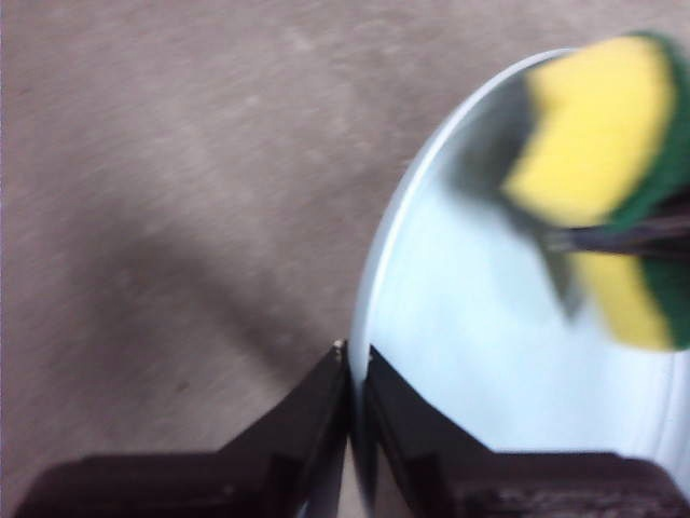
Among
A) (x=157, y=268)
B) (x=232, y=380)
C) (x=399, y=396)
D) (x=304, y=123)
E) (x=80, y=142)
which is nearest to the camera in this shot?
(x=399, y=396)

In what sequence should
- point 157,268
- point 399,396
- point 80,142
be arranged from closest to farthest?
point 399,396
point 157,268
point 80,142

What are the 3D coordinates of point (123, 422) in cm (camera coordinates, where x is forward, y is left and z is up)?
(27.4, 12.8, -9.1)

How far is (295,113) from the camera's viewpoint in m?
0.395

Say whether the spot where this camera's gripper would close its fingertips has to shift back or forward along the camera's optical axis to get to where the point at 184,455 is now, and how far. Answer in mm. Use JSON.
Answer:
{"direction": "back", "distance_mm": 75}

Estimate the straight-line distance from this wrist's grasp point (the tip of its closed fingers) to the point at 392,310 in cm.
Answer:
2.0

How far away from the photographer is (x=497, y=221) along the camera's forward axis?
0.173 meters

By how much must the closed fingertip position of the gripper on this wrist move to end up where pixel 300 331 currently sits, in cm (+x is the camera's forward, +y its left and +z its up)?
(18.3, 3.4, -2.0)

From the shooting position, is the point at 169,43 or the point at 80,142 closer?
the point at 80,142

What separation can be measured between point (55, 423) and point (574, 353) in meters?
0.265

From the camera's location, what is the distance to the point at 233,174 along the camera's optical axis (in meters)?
0.359

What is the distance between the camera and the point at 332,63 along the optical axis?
1.396ft

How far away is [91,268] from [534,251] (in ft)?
0.864

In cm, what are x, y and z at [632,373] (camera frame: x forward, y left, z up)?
(20.6, -11.7, -4.8)

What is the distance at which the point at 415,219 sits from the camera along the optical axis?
0.490ft

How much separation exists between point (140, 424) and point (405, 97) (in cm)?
32.3

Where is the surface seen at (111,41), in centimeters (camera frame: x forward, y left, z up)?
(38.7, 19.0, 17.2)

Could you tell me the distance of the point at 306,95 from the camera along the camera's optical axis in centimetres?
40.5

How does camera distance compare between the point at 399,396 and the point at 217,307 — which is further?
the point at 217,307

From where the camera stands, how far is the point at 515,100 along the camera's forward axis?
15.9 centimetres

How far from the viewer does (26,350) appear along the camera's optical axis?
281 mm

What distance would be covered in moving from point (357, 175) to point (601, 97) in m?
0.246

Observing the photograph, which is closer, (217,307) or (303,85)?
(217,307)

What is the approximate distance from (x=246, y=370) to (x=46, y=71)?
27.0 centimetres

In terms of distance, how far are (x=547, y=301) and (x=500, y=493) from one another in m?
0.146

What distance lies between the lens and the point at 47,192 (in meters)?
0.325

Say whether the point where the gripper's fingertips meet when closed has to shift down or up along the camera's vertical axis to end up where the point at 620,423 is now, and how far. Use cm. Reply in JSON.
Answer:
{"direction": "down", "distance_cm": 3.9}
